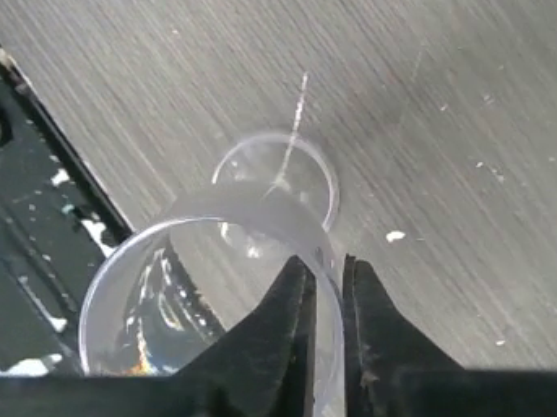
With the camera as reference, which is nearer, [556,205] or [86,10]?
[556,205]

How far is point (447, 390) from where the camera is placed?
0.111 feet

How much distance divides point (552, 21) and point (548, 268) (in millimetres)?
127

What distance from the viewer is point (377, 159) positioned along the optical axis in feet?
1.086

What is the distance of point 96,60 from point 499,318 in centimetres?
25.6

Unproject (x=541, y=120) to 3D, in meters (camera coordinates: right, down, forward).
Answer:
(0.135, -0.045, 0.315)

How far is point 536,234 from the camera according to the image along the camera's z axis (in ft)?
1.053

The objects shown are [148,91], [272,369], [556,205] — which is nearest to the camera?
[272,369]

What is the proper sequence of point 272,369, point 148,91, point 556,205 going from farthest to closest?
point 148,91
point 556,205
point 272,369

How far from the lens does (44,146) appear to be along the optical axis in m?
0.360

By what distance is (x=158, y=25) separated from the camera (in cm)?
34.4

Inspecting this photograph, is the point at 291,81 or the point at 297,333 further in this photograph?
the point at 291,81

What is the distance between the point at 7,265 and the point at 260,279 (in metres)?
0.144

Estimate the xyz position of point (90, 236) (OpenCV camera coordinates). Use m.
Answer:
(-0.102, 0.015, 0.360)

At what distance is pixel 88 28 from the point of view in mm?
350

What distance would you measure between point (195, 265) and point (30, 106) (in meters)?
0.127

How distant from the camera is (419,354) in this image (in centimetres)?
8.8

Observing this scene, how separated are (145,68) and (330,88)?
100mm

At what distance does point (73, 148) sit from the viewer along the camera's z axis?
360 mm

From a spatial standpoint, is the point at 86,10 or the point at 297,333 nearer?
the point at 297,333

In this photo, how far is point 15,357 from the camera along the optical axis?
0.373 metres

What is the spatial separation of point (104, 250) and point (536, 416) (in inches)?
13.55

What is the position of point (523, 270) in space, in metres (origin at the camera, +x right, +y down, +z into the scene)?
(0.128, 0.032, 0.324)
